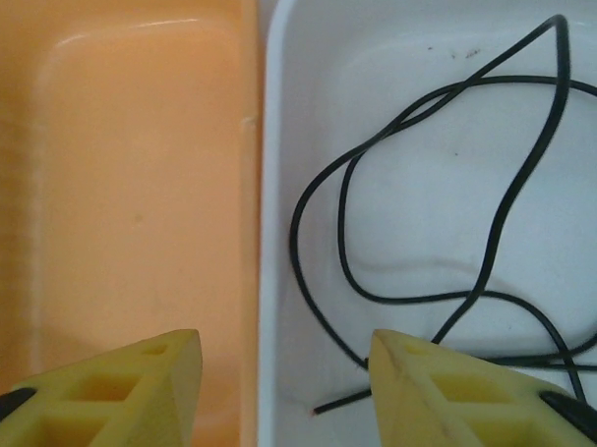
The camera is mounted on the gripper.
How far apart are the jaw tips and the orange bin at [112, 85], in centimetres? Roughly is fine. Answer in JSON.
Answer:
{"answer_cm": 18}
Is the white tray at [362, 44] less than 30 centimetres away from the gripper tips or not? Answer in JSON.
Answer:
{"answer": true}
